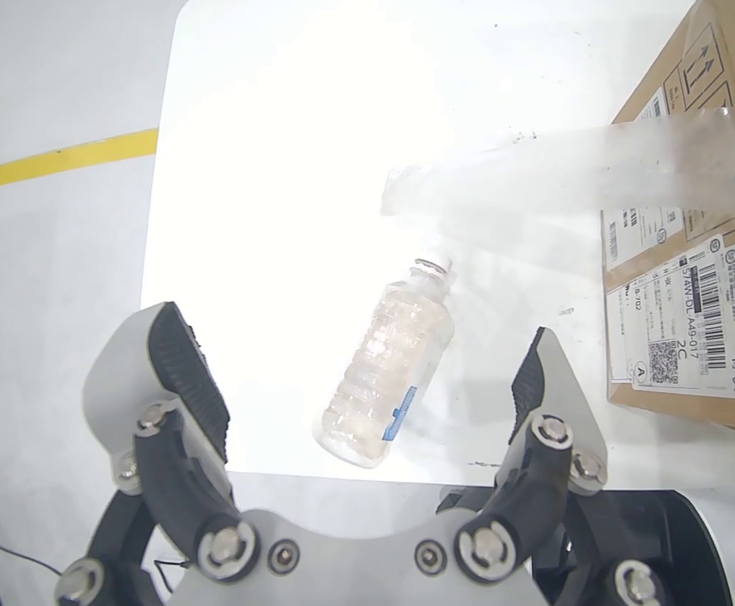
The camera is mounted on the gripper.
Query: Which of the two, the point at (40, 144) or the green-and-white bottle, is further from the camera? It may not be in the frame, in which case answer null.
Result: null
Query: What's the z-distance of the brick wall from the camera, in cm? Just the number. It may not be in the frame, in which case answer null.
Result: null
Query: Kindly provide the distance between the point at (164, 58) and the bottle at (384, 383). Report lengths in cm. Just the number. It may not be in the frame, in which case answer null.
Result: 153.8
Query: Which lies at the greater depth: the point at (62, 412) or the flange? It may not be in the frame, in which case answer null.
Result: null
